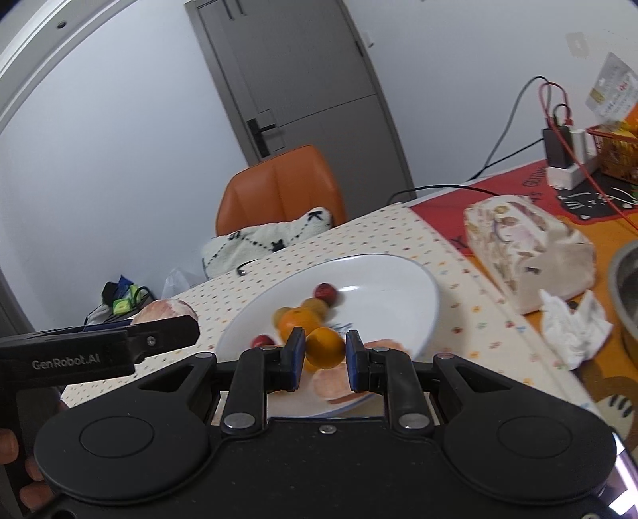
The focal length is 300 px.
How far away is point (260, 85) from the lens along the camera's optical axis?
145.9 centimetres

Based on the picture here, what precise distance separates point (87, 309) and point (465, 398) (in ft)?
8.736

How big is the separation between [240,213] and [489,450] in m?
1.044

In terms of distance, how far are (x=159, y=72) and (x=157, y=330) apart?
6.391ft

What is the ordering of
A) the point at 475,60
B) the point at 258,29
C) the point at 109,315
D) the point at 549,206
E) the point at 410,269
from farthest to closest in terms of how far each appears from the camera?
the point at 109,315 > the point at 258,29 > the point at 475,60 > the point at 549,206 > the point at 410,269

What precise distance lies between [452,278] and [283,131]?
1.563 meters

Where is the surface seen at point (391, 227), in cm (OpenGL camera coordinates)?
(10.2, 5.9, -46.9)

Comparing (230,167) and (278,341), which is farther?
(230,167)

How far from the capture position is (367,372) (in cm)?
9.5

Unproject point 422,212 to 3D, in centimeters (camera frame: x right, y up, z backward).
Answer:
(16.1, 8.8, -48.3)

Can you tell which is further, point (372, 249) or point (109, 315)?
point (109, 315)

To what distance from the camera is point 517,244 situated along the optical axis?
0.666 feet

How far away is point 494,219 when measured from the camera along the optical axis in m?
0.242

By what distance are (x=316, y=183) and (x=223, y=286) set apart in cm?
49.5

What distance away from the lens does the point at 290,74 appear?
145.8 cm

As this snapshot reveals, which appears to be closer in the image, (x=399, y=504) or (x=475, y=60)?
(x=399, y=504)

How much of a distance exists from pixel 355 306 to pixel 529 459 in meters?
0.265

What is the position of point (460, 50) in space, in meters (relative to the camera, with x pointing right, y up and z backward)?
(0.442, 0.709, -0.729)

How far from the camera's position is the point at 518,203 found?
23.8cm

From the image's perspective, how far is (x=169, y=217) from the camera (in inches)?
66.38

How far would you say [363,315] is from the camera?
0.940ft

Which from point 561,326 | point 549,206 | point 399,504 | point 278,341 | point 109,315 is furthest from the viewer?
point 109,315

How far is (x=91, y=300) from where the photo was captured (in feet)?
5.872
